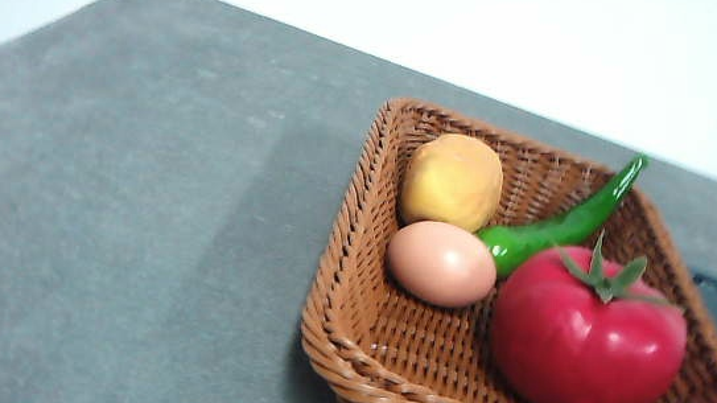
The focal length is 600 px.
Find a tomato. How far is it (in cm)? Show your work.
Location: (593, 361)
Edges: (513, 388), (650, 288)
Size in pixels = sqrt((650 - 513)^2 + (388 - 288)^2) = 170 px
Actual size: about 7.6 cm
Distance from the camera = focal length * actual size / size in pixels = 600 * 7.6 / 170 = 26.8 cm
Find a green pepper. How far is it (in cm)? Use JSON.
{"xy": [514, 245], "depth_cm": 35.6}
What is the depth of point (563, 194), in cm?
43.7
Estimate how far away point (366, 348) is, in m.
0.291
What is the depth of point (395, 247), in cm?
32.0
